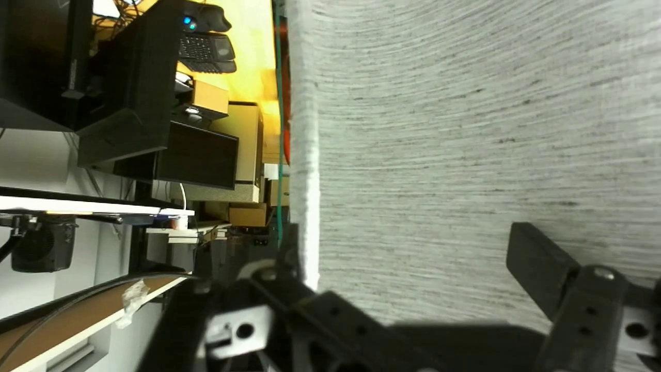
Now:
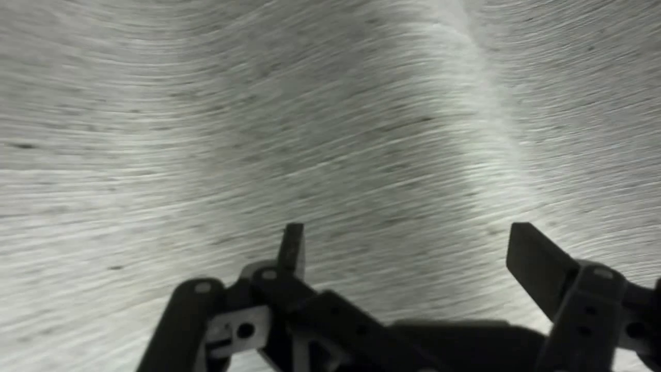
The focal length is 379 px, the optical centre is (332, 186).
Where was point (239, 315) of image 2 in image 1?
on the gripper
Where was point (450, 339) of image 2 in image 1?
on the gripper
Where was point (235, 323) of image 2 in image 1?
on the gripper
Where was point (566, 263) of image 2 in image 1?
on the gripper
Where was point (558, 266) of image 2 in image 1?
on the gripper
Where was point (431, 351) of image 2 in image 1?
on the gripper
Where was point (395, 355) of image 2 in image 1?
on the gripper
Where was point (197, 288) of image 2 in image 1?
on the gripper
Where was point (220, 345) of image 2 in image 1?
on the gripper
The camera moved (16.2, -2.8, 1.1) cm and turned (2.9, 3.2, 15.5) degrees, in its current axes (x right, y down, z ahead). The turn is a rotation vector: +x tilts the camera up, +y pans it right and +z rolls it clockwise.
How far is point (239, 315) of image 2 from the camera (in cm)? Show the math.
Same point in image 1: it moves with the camera, so can't triangulate
Depth by eye ≈ 11.2 cm
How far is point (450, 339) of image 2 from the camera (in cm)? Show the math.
Same point in image 1: it moves with the camera, so can't triangulate
Depth by eye ≈ 8.9 cm
